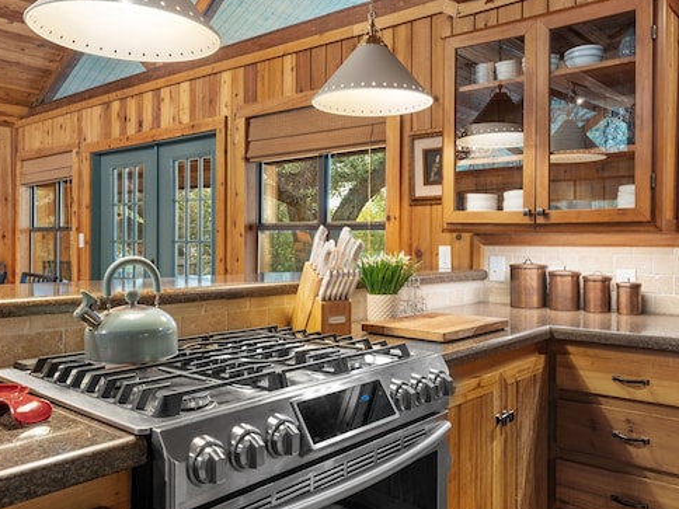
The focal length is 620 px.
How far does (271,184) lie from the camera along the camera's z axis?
13.3ft

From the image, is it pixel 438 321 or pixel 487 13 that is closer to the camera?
pixel 438 321

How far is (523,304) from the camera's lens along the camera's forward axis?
2.73 meters

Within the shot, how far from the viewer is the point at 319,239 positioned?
1979mm

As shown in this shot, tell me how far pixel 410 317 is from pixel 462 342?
38cm

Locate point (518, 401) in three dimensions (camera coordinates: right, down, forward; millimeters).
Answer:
(588, 484, 2004)

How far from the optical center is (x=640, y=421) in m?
1.98

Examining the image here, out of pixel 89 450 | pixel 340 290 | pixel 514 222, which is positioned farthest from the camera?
pixel 514 222

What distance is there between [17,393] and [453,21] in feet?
8.61

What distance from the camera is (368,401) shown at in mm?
1318

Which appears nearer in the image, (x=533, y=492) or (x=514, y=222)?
(x=533, y=492)

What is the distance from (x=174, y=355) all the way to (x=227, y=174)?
2.93m

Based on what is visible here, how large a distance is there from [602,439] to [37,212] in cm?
602

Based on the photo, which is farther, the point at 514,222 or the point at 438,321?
the point at 514,222

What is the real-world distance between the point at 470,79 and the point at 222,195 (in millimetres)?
2048

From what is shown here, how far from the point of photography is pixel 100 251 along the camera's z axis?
5.51 metres

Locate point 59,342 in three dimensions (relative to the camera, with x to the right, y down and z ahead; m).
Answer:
(-0.68, 0.21, 1.52)

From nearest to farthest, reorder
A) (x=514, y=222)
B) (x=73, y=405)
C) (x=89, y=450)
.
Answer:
(x=89, y=450) < (x=73, y=405) < (x=514, y=222)

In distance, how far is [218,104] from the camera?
4212 millimetres

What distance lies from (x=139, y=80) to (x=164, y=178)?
0.83 m

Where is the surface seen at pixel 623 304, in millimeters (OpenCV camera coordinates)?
(1167, 207, 2482)

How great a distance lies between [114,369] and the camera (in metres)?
1.31

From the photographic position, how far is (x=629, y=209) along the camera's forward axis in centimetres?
224
